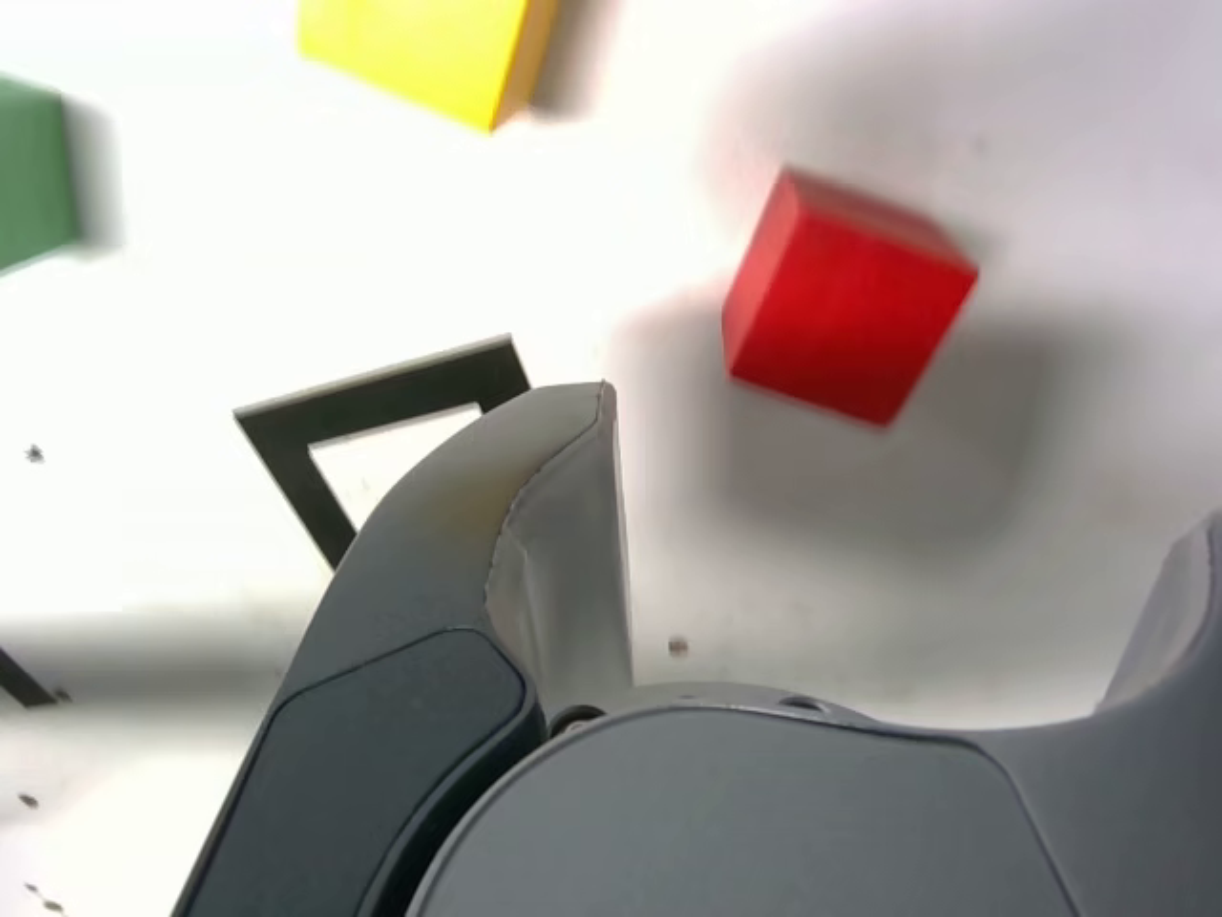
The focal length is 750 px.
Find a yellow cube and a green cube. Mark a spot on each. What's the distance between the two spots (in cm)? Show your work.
Yellow cube: at (464, 58), depth ≈ 13.8 cm
Green cube: at (41, 220), depth ≈ 19.4 cm
Offset in the image plane ≈ 12.3 cm
Depth offset = 19.4 − 13.8 = 5.6 cm
Distance = √(offset in the image plane² + depth offset²) = √(12.3² + 5.6²) = 13.5 cm
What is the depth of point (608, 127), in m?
0.18
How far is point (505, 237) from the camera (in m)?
0.20
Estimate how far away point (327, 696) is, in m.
0.07
